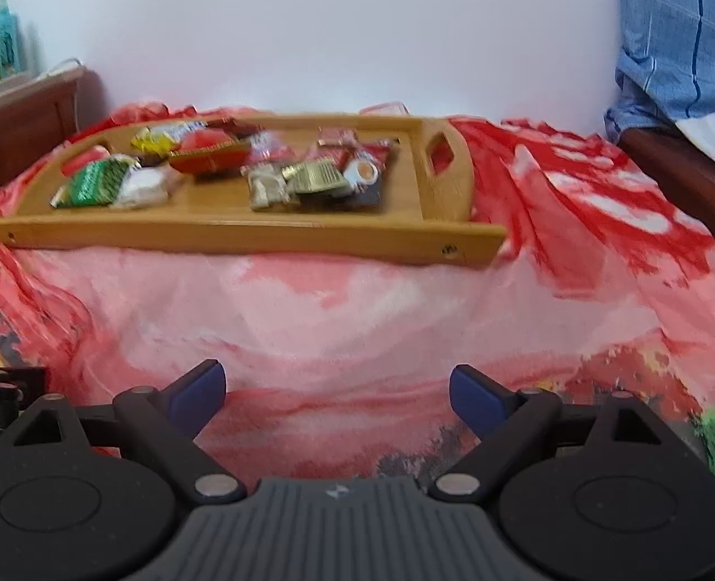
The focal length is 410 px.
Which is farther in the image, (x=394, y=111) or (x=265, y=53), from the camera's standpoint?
(x=265, y=53)

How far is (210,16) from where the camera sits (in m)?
0.55

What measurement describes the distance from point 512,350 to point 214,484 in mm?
159

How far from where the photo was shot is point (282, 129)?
42.6cm

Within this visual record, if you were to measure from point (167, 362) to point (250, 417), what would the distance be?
5.2 cm

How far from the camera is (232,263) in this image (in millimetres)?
231

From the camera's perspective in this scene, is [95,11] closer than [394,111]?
No

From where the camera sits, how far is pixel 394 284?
0.22m

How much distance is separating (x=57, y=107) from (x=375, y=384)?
2.320 feet

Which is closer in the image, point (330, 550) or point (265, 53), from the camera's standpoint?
point (330, 550)

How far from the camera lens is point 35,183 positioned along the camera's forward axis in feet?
0.89

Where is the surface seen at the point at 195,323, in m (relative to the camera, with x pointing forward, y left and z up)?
(0.198, 0.081, -0.017)

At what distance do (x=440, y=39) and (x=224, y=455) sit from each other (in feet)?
2.11

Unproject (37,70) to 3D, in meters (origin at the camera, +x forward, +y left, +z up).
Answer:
(0.581, 0.672, 0.456)

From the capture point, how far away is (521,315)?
0.665 feet

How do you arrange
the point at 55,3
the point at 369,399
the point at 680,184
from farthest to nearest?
the point at 55,3 > the point at 680,184 > the point at 369,399

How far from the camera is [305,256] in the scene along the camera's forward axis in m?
0.23

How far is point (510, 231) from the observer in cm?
26.3

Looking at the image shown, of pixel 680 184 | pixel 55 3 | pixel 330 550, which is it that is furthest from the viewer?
pixel 55 3

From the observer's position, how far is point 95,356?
0.558ft

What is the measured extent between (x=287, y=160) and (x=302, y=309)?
0.16 meters

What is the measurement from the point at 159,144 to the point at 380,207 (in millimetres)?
254

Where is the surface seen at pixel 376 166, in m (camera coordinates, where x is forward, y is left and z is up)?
(0.279, -0.014, 0.086)
